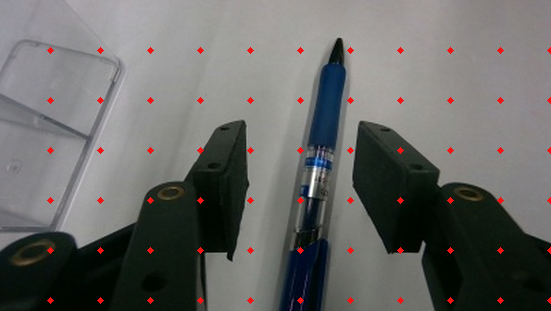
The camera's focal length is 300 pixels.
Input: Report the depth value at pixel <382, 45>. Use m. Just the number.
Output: 0.145
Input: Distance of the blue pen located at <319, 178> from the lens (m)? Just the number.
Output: 0.120
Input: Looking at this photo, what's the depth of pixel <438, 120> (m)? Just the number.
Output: 0.135
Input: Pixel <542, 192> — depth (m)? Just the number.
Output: 0.125
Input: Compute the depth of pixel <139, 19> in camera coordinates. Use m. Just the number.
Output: 0.153
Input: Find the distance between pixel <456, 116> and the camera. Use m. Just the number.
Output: 0.135
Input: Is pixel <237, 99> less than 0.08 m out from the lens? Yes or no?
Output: no
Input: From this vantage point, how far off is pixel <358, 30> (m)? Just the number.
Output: 0.148
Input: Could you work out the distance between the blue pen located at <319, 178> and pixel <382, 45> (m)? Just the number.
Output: 0.077
